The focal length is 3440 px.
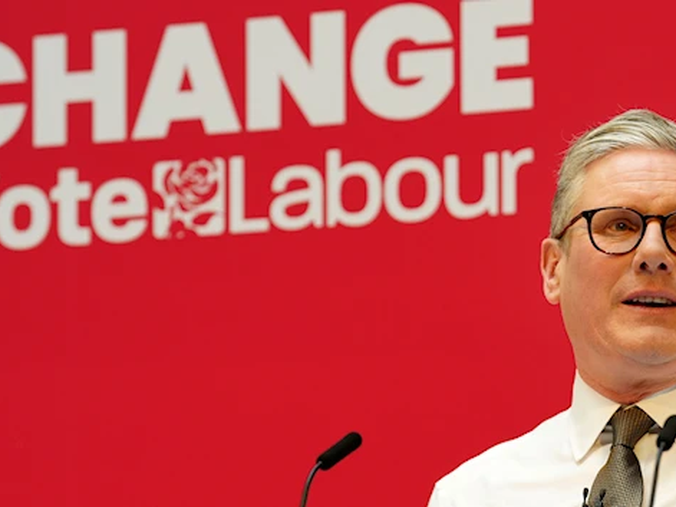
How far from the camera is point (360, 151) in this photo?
7.52 meters

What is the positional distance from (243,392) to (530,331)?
0.74m

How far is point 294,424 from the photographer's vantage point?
7457 millimetres

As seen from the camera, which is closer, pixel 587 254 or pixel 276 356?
pixel 587 254

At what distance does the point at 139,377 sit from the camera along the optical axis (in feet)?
25.4

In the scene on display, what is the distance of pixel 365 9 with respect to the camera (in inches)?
302

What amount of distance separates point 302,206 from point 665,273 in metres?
1.91

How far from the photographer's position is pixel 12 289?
26.3 feet

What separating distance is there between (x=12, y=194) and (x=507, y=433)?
1495 millimetres

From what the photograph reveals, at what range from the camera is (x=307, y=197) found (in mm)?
7586

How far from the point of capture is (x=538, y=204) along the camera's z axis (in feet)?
23.7

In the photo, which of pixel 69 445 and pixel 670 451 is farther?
pixel 69 445

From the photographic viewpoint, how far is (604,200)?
5995 mm

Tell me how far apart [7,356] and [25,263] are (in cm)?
22

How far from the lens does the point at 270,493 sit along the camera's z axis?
24.4 feet

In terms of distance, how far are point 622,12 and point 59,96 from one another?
1.51 m

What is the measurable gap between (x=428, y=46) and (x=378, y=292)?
556 millimetres

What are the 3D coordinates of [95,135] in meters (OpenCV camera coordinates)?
(-0.56, -0.27, 7.97)

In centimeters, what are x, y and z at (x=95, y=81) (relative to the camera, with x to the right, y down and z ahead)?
(-57, -40, 802)

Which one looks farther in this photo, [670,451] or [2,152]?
[2,152]

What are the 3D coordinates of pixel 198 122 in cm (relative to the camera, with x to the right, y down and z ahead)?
(-31, -30, 778)
